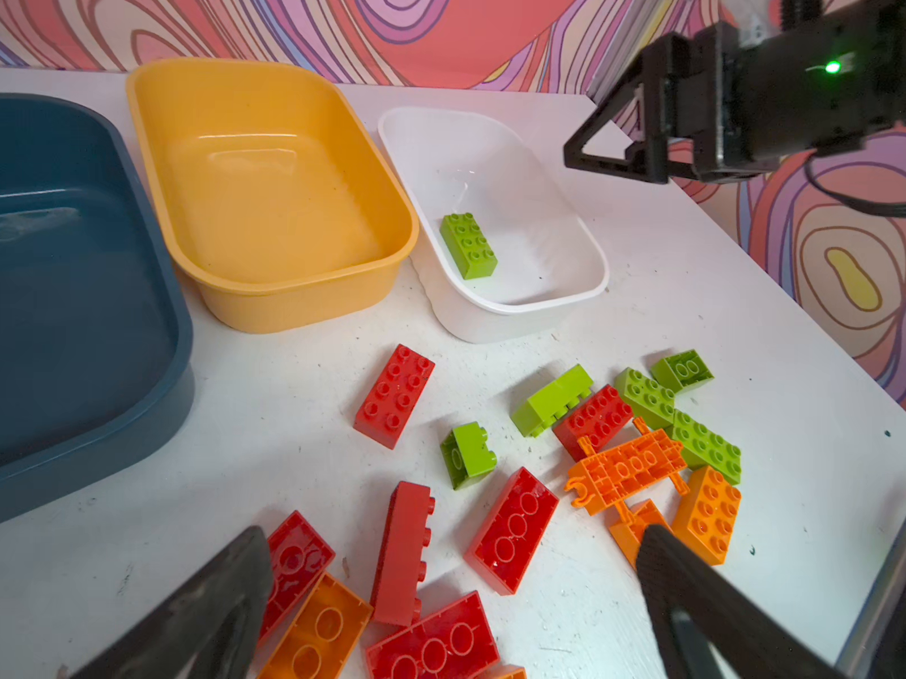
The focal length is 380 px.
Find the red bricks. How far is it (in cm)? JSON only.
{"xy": [406, 552], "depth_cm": 20.4}
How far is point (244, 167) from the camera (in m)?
0.357
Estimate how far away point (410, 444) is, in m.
0.268
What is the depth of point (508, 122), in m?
0.578
